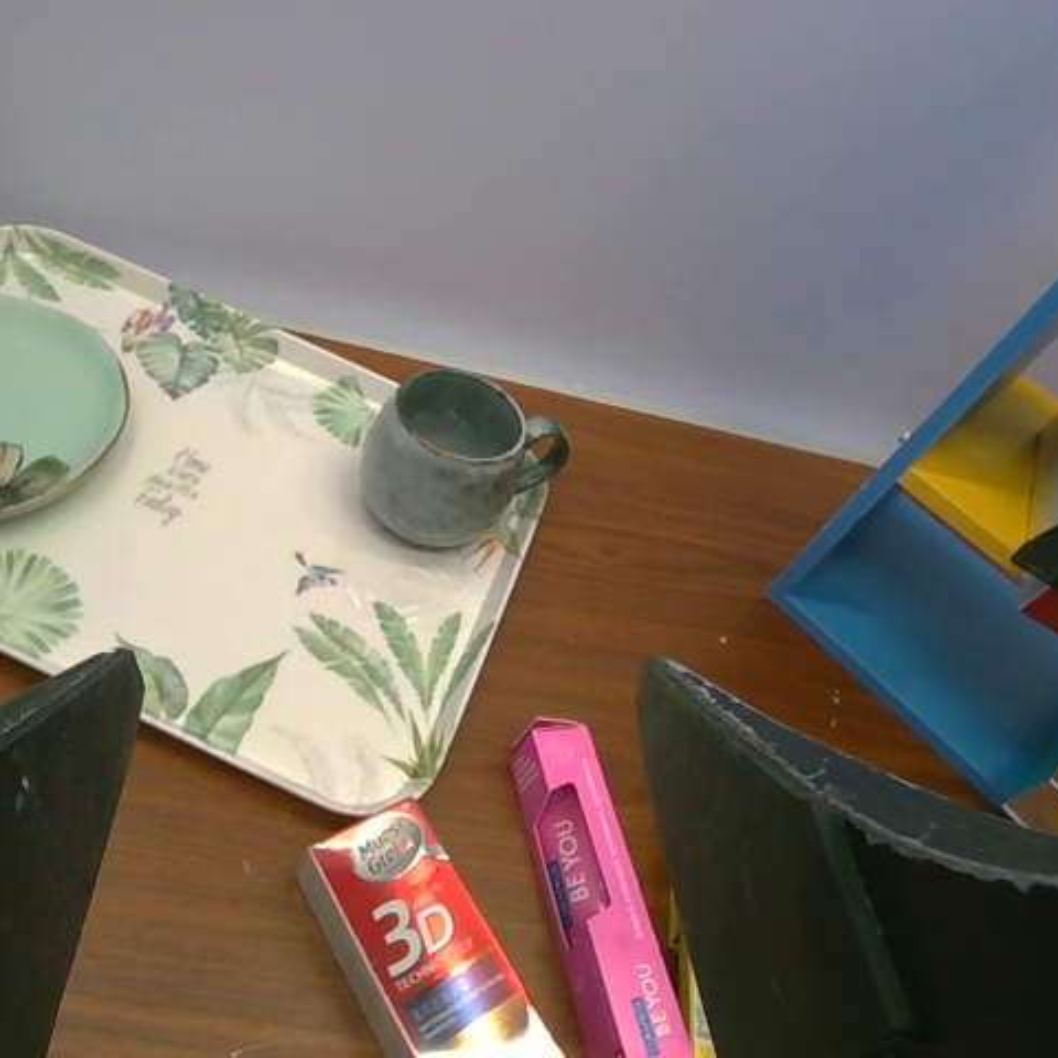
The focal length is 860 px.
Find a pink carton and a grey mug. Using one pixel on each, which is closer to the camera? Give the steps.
Pink carton: at (622, 990), depth ~ 37.3 cm
Grey mug: at (446, 463), depth ~ 47.6 cm
Compare the depths: 37.3 < 47.6
Closer to the camera: pink carton
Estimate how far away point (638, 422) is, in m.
0.694
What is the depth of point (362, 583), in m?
0.515
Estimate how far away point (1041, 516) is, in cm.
49.2
